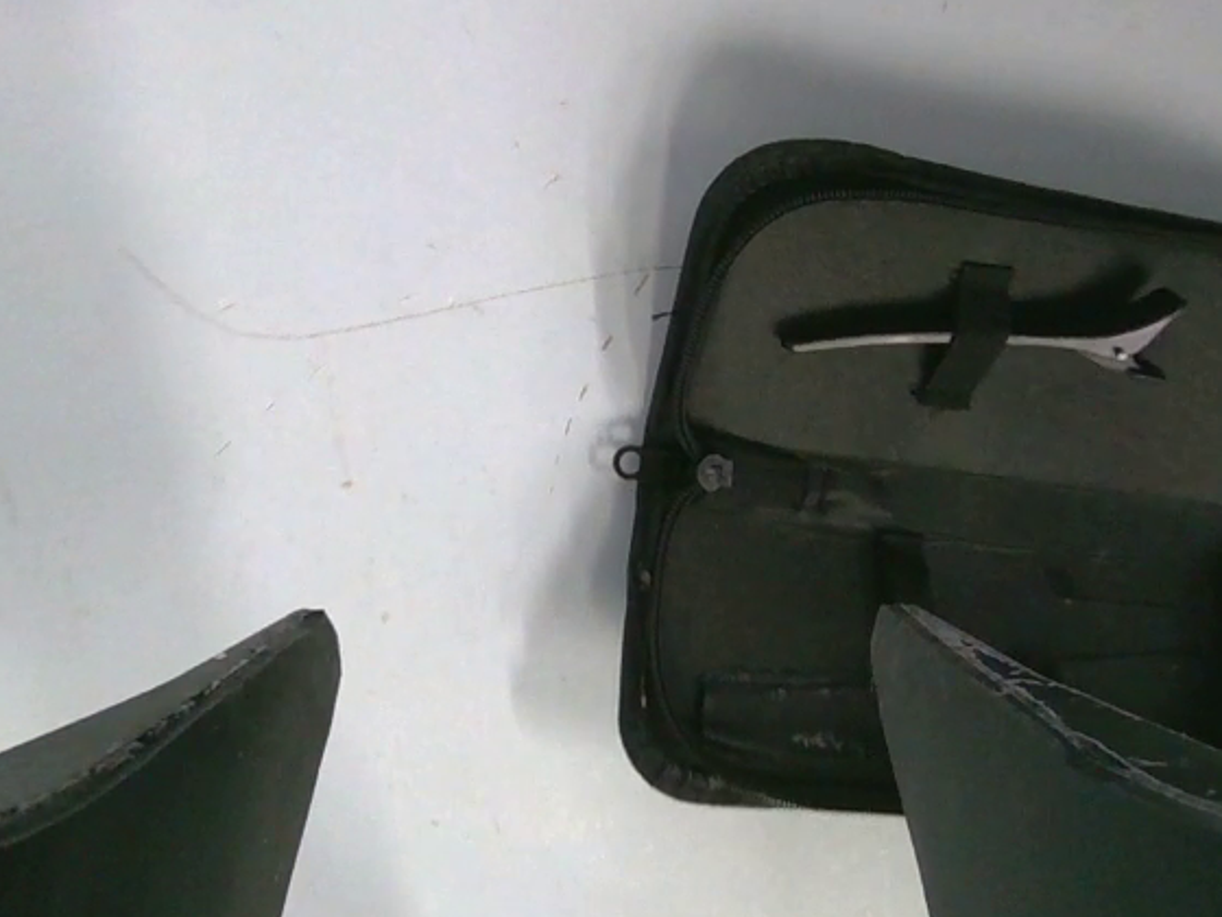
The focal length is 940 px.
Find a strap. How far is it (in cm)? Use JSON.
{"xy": [983, 282], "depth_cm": 26.0}
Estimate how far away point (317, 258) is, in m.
0.254
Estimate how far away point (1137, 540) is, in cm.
30.6
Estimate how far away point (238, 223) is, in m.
0.248
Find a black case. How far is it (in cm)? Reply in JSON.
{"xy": [1002, 483], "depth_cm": 29.3}
